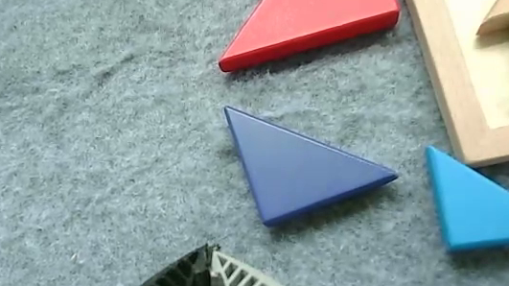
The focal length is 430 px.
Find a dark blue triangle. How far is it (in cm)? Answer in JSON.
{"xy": [303, 171], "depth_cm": 14.6}
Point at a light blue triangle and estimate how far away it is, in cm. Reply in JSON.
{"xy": [475, 203], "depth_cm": 13.1}
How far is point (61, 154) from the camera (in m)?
0.186
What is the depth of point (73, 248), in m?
0.173
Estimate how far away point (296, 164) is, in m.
0.147
